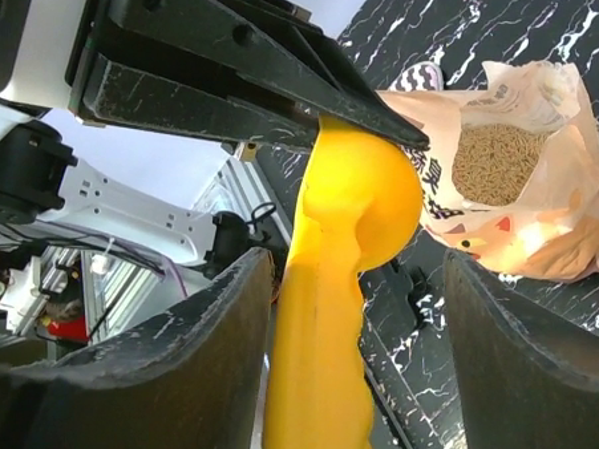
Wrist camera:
Viewed in portrait after a clockwise quarter-turn, does the bag located at column 575, row 223 lie toward the bottom or top?
Bottom.
Moving sideways at a steady speed, the bag located at column 575, row 223 would exit the picture quickest by heading which way, right or left?
Right.
